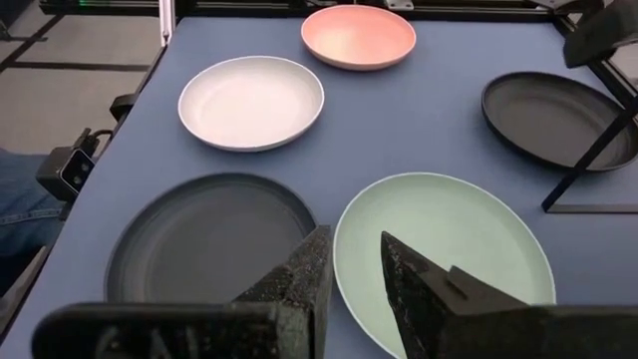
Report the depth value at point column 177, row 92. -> Around 47 cm
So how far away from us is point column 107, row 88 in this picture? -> Around 177 cm
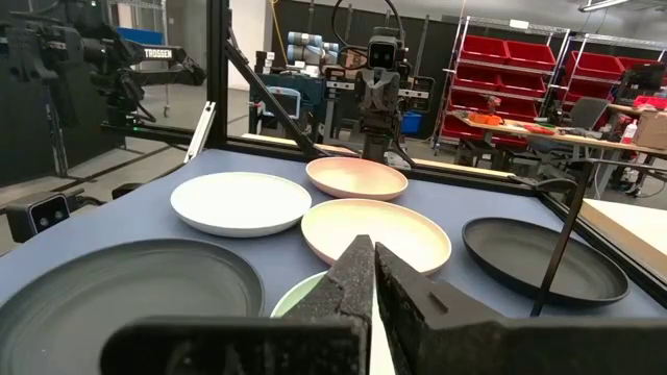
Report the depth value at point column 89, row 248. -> Around 35 cm
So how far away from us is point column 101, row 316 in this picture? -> Around 27 cm
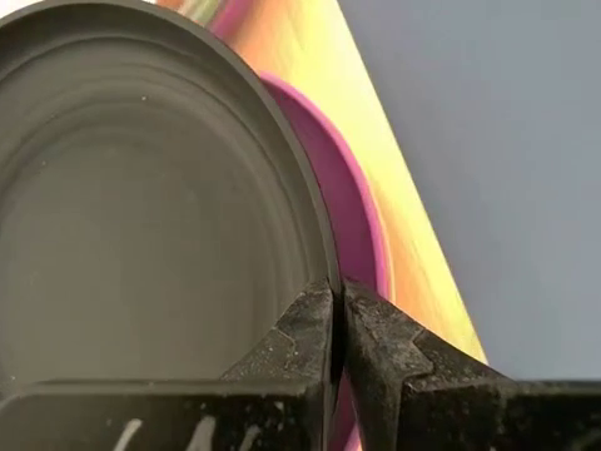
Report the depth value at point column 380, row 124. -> Around 17 cm
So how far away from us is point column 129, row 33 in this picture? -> Around 13 cm
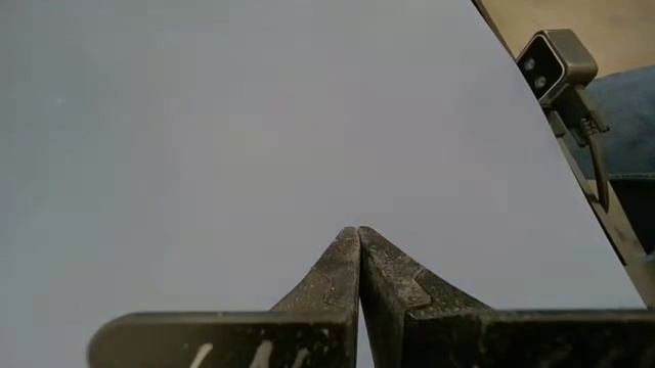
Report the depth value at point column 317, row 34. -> Around 31 cm
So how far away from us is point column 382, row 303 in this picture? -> Around 8 cm
